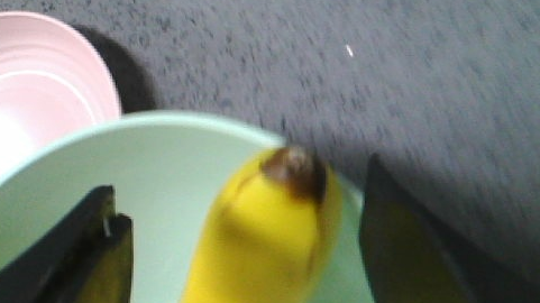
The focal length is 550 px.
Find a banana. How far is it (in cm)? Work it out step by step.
Position in the image: (271, 229)
Edges: (199, 239), (318, 278)
Span in pixels = √((318 - 199)² + (278 - 239)²) = 125 px
Physical span ≈ 3.5 cm
Depth = focal length · physical span / span in pixels = 550 · 3.5 / 125 = 15.4 cm
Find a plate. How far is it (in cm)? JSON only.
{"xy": [8, 81], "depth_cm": 34.0}
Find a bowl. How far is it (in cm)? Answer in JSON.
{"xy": [168, 162], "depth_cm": 20.6}
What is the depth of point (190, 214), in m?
0.237
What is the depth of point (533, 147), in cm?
23.2
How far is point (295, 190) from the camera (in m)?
0.138
